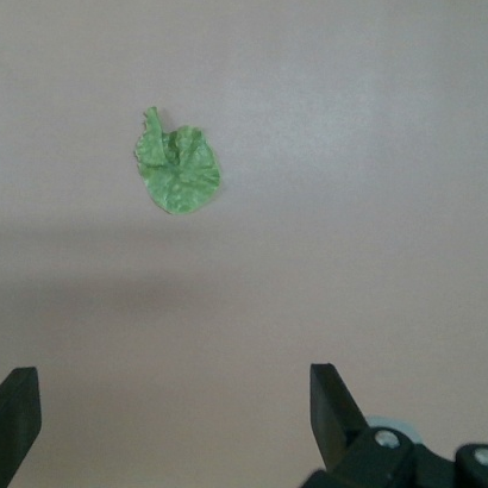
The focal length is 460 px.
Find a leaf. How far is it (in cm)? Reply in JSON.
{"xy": [177, 166], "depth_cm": 61.4}
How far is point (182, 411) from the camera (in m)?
0.643
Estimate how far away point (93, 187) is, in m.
0.622
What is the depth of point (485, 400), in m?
0.632
